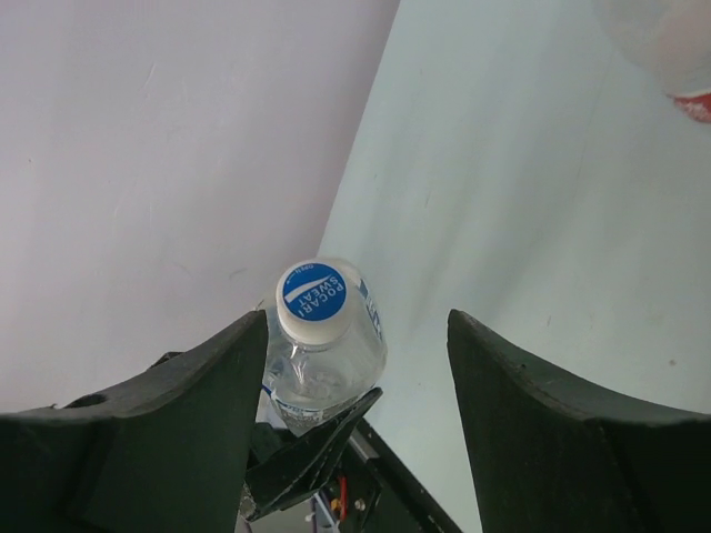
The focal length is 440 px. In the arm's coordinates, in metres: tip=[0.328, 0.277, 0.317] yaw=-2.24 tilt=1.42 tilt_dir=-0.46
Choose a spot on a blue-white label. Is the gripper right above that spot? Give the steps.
Blue-white label: pixel (314, 288)
Going straight down, the gripper lands at: (696, 392)
Offset right in the picture ≈ -0.027 m
Offset up in the picture ≈ 0.020 m
Picture right, in the arm's axes = (cos(yaw), sin(yaw)) = (cos(-2.24), sin(-2.24)) = (-0.620, -0.784)
Picture up, in the arm's axes = (-sin(yaw), cos(yaw)) = (0.784, -0.620)
Move = offset right * picture right + offset up * picture up = -0.027 * (-0.620, -0.784) + 0.020 * (0.784, -0.620) = (0.032, 0.009) m
New position = tip + move = (0.328, 0.277) + (0.032, 0.009) = (0.360, 0.286) m
Distance to move = sqrt(0.032^2 + 0.009^2) = 0.033 m
Lined up (within 0.02 m)? 0.033 >= 0.02, so no
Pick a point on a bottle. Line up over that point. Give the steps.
Bottle: pixel (327, 352)
Going straight down, the gripper lands at: (696, 392)
Offset right in the picture ≈ -0.044 m
Offset up in the picture ≈ -0.001 m
Picture right, in the arm's axes = (cos(yaw), sin(yaw)) = (cos(-2.24), sin(-2.24)) = (-0.620, -0.784)
Picture up, in the arm's axes = (-sin(yaw), cos(yaw)) = (0.784, -0.620)
Move = offset right * picture right + offset up * picture up = -0.044 * (-0.620, -0.784) + (-0.001) * (0.784, -0.620) = (0.026, 0.035) m
New position = tip + move = (0.328, 0.277) + (0.026, 0.035) = (0.354, 0.312) m
Distance to move = sqrt(0.026^2 + 0.035^2) = 0.044 m
Lined up before moving (within 0.02 m)? 0.044 >= 0.02, so no
